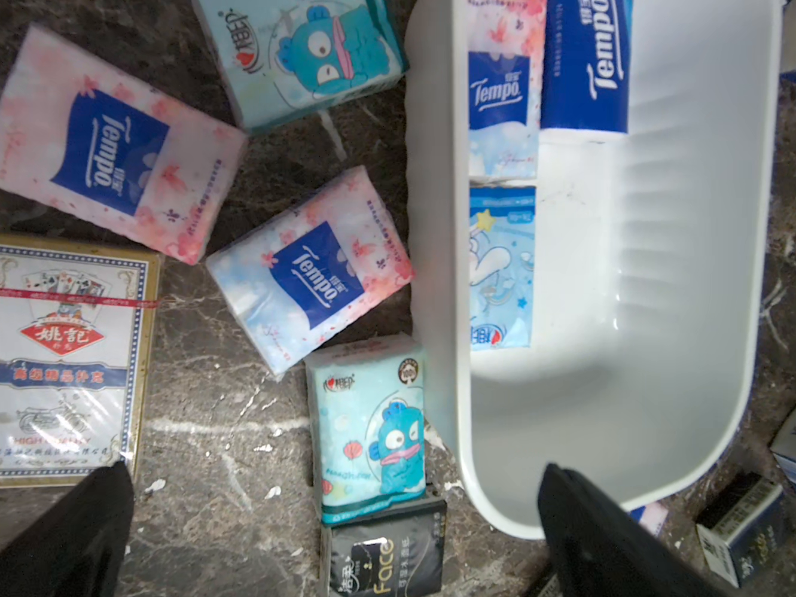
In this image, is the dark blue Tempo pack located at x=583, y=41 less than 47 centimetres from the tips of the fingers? Yes.
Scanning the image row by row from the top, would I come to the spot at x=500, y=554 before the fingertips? No.
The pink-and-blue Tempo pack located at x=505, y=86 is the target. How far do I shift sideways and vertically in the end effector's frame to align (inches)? The gripper should go 2.7 inches to the right and 2.9 inches up.
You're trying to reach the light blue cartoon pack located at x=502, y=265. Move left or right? Going by the photo, right.
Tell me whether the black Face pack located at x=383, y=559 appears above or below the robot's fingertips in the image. The black Face pack located at x=383, y=559 appears below the robot's fingertips in the image.
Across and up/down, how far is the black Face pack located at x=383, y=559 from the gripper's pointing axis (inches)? In the gripper's own frame, pointing the fingers straight at the black Face pack located at x=383, y=559 calls for a shift of 0.7 inches to the right and 4.8 inches down.
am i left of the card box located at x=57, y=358 No.
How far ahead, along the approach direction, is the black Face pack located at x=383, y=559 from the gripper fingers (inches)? 2.0 inches ahead.
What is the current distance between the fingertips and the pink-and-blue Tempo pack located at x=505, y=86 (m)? The gap is 0.158 metres.
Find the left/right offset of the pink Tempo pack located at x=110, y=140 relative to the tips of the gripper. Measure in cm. Looks like 7.9 centimetres to the left.
